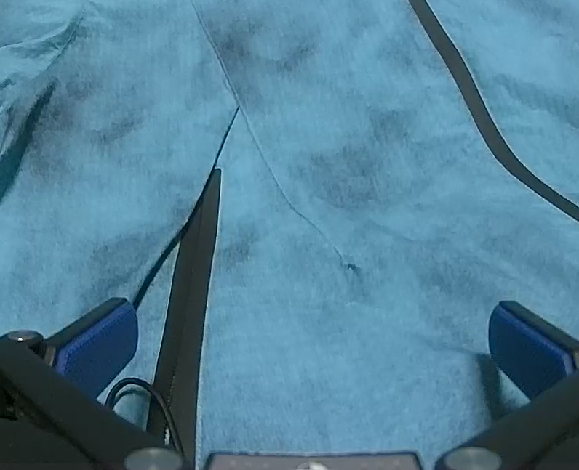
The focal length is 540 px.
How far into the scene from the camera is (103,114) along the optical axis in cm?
31.8

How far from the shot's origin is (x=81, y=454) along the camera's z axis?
6.4 cm

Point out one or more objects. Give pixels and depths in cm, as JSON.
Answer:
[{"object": "jacket", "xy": [335, 98], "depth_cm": 32.5}]

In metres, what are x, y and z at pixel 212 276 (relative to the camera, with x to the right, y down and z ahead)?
(-0.037, 0.020, 0.257)

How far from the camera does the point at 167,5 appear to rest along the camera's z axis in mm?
365

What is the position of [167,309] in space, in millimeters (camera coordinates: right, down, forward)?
(-56, 35, 246)

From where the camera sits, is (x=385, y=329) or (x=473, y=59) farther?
(x=473, y=59)

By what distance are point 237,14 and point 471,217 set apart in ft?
0.729

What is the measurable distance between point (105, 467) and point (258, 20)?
1.137ft

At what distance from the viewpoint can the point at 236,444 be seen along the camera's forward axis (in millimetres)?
200

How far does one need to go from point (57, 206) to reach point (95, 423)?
9.06 inches

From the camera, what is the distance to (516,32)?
13.50 inches

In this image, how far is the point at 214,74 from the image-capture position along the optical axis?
13.23 inches

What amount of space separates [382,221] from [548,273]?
8.6cm

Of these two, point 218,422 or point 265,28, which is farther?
point 265,28

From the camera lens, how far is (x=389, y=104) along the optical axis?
320 mm

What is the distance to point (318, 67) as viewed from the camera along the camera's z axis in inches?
13.32
